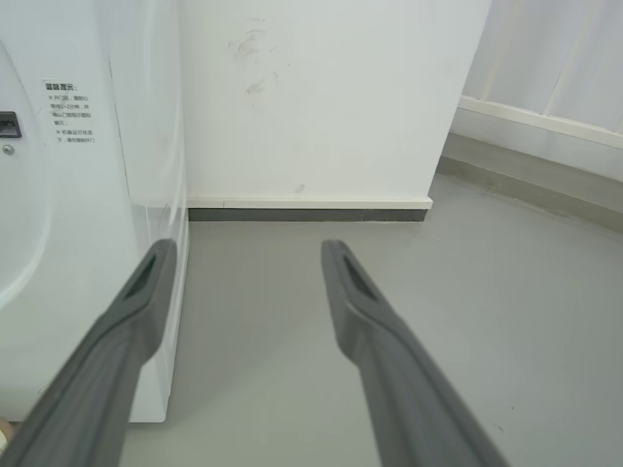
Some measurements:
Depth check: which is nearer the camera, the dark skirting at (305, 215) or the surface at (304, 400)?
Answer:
The surface at (304, 400).
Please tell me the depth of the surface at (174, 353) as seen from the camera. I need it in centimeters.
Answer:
61.2 cm.
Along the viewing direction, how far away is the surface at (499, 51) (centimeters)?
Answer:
139.3 cm.
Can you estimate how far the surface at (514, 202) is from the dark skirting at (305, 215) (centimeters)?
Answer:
72.3 cm.
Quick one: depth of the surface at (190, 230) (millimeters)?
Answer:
979 mm.
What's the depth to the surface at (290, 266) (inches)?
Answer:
35.9 in.
